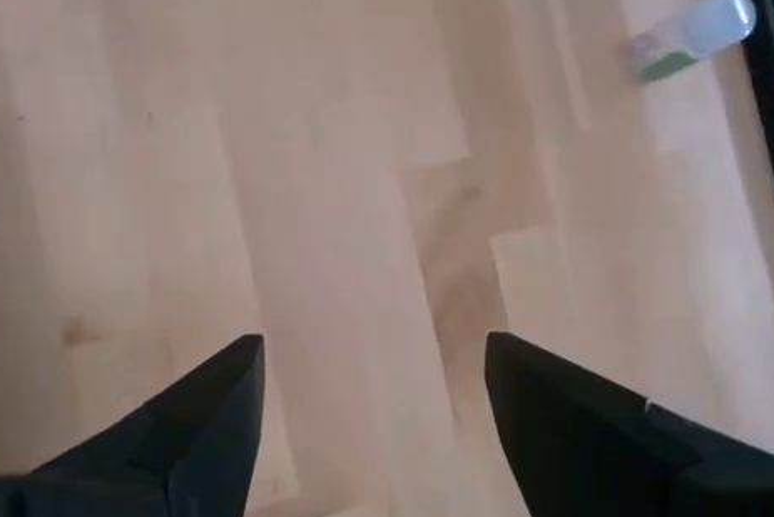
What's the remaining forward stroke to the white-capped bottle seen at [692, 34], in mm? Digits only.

251

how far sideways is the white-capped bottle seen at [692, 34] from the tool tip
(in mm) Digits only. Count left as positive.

-207

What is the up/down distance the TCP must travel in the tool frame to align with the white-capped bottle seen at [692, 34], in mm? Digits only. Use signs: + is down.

-73

